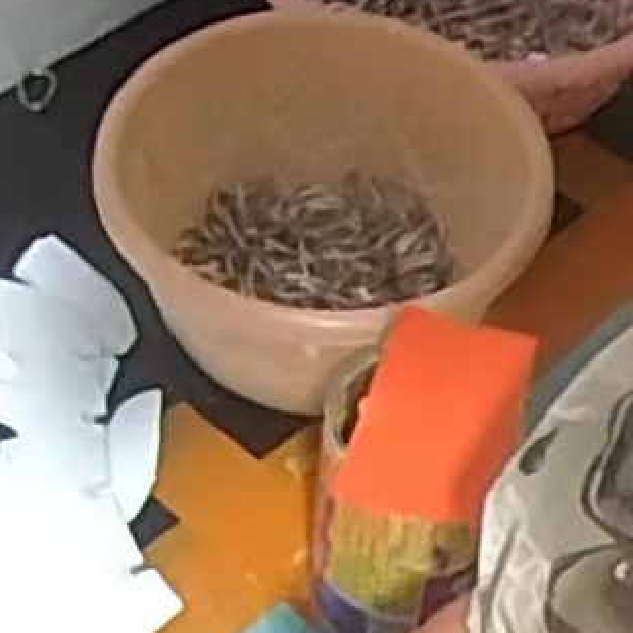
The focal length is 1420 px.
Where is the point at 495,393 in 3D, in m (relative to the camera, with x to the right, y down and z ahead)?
(0.059, 0.025, 0.463)

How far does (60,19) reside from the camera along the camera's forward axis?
721 mm

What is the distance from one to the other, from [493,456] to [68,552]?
0.612 ft

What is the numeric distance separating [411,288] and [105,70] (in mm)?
219

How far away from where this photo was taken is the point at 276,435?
59.7cm

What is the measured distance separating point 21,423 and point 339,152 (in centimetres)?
19.1

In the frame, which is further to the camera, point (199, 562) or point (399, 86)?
point (399, 86)

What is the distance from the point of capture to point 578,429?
0.361m

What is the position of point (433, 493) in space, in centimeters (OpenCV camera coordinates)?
(3.7, 5.5, 43.9)

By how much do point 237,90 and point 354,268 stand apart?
9.2 centimetres

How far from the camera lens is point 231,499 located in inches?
22.75

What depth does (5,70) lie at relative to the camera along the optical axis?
71.4cm

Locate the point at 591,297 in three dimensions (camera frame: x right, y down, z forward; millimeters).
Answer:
(130, -9, 669)

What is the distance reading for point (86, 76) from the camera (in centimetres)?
73.7

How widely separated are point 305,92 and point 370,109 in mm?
32

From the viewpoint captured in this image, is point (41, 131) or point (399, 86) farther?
point (41, 131)

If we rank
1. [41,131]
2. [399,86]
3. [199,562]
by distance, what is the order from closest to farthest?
1. [199,562]
2. [399,86]
3. [41,131]

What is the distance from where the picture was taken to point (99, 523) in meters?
0.561

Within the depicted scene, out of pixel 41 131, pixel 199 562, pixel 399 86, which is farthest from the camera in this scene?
pixel 41 131

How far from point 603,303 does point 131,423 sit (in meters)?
0.231

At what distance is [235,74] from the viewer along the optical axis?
1.990 ft

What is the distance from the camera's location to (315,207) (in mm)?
658
